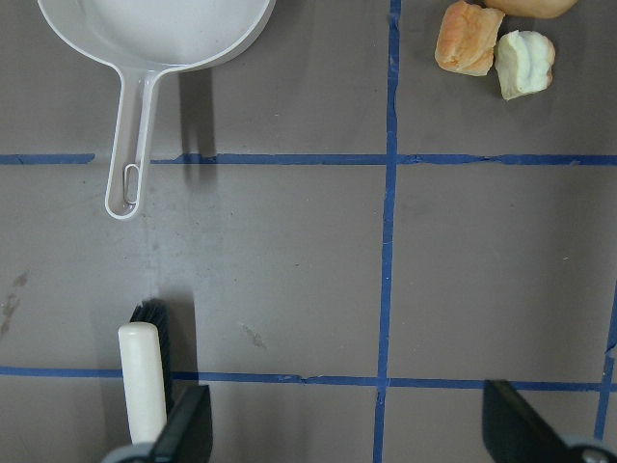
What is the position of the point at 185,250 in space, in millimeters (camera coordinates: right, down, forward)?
(-132, 20, 473)

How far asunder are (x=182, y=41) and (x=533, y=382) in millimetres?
503

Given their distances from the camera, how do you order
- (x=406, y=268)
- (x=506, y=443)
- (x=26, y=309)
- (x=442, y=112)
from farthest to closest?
(x=26, y=309), (x=406, y=268), (x=442, y=112), (x=506, y=443)

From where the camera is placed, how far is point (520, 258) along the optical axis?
0.455m

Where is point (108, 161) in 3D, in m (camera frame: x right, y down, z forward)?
(-0.208, -0.072, 0.461)

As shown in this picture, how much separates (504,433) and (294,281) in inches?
13.82

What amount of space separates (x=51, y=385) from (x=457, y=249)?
477mm

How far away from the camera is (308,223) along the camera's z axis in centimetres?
46.1

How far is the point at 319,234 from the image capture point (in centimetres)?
46.2

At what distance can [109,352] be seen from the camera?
0.500 m

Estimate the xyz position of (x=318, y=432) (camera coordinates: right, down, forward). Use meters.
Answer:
(0.009, 0.226, 0.504)

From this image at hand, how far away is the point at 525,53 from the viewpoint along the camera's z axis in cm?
38.4

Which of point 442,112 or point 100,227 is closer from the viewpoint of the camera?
point 442,112

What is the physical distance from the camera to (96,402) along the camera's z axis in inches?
20.18

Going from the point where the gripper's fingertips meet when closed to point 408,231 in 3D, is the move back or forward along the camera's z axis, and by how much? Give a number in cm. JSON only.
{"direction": "forward", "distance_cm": 29.6}

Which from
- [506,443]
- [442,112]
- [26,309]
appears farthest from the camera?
[26,309]

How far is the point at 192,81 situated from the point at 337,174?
17.0cm

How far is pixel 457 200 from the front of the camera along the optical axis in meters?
0.448

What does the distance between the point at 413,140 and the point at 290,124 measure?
0.398 feet

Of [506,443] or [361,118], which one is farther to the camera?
[361,118]

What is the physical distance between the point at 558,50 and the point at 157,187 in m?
0.411

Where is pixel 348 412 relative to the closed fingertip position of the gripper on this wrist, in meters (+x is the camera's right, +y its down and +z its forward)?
(0.030, 0.143, 0.337)

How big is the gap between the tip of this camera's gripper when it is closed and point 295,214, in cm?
31.0

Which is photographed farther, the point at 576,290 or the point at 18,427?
the point at 18,427

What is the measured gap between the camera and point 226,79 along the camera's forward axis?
43.9 centimetres

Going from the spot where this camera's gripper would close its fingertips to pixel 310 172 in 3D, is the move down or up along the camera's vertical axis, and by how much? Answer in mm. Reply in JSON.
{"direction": "up", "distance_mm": 117}

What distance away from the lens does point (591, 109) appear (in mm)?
425
